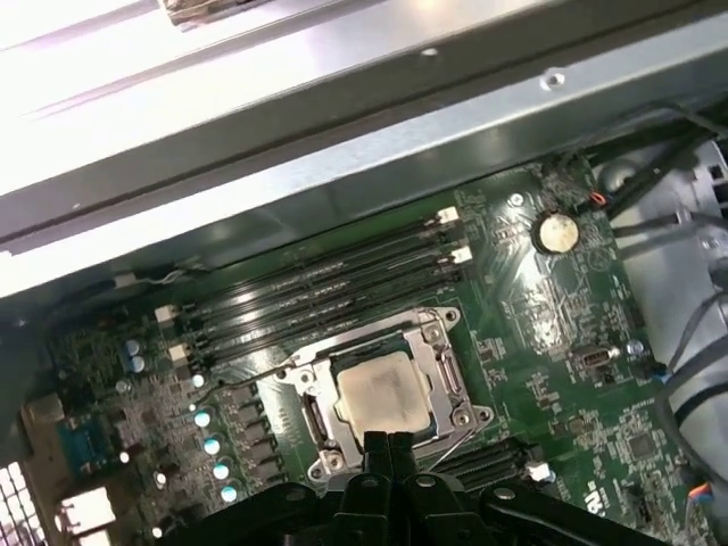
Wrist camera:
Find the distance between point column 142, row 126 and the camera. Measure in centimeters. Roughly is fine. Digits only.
26
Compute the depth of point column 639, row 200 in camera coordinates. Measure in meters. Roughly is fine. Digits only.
0.25
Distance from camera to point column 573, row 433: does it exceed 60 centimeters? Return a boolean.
False
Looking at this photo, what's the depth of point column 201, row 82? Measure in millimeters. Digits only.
262
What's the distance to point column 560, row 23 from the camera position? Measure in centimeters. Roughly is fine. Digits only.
9
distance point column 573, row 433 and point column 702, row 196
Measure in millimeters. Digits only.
151
